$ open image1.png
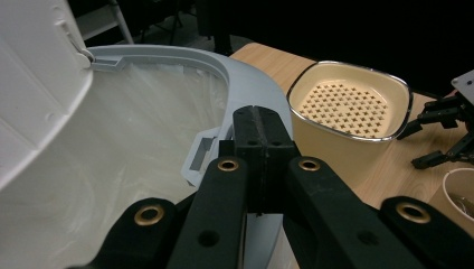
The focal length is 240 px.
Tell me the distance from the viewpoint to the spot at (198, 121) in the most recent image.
22.3 cm
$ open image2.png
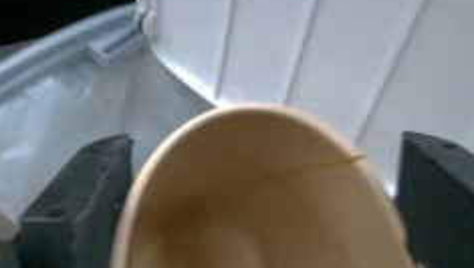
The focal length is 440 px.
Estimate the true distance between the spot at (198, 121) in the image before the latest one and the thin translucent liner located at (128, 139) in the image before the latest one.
7.6 cm
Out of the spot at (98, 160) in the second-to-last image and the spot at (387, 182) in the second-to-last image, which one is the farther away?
the spot at (387, 182) in the second-to-last image
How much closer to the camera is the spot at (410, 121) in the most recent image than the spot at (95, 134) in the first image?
7.0 cm
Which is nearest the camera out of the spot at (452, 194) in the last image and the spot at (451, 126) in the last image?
the spot at (452, 194) in the last image
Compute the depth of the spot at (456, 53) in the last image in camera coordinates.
13.4 cm
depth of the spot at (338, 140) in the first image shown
27.7 cm
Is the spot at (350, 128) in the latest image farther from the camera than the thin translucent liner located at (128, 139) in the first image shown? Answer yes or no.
no
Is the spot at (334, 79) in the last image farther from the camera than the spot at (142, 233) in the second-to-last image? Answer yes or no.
yes
